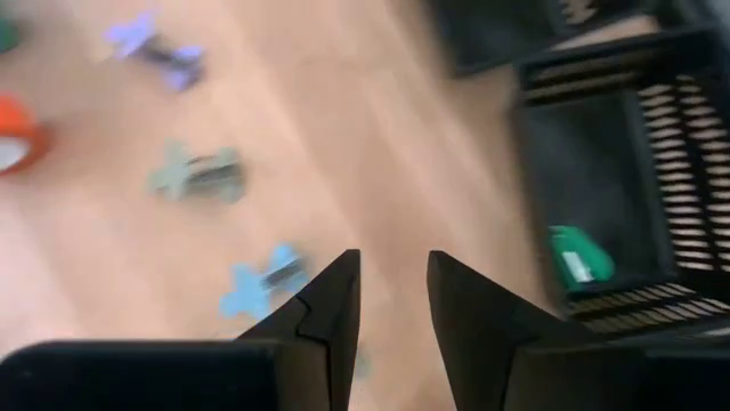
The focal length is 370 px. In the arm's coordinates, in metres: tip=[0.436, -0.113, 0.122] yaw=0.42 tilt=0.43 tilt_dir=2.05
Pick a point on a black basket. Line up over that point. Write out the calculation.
Black basket: at (655, 148)
Where the gripper would land: (385, 248)
Error right in the image ≈ 0.172 m
Error up in the image ≈ 0.063 m
Image right, in the arm's axes = (cos(yaw), sin(yaw)) = (cos(0.42), sin(0.42)) = (0.913, 0.408)
Image up, in the arm's axes = (-sin(yaw), cos(yaw)) = (-0.408, 0.913)
Move = error right × image right + error up × image up = 0.172 × (0.913, 0.408) + 0.063 × (-0.408, 0.913) = (0.131, 0.128) m
Goal = tip + move = (0.436, -0.113) + (0.131, 0.128) = (0.567, 0.015) m
Length of the move = √(0.131² + 0.128²) = 0.183 m
Lined up before the move (within 0.02 m)? 0.183 ≥ 0.02, so no
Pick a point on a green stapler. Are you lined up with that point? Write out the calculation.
Green stapler: at (580, 257)
Where the gripper would land: (385, 248)
Error right in the image ≈ 0.121 m
Error up in the image ≈ -0.005 m
Image right, in the arm's axes = (cos(yaw), sin(yaw)) = (cos(0.42), sin(0.42)) = (0.913, 0.408)
Image up, in the arm's axes = (-sin(yaw), cos(yaw)) = (-0.408, 0.913)
Move = error right × image right + error up × image up = 0.121 × (0.913, 0.408) + (-0.005) × (-0.408, 0.913) = (0.113, 0.045) m
Goal = tip + move = (0.436, -0.113) + (0.113, 0.045) = (0.549, -0.068) m
Length of the move = √(0.113² + 0.045²) = 0.122 m
Lined up (within 0.02 m)? 0.122 ≥ 0.02, so no
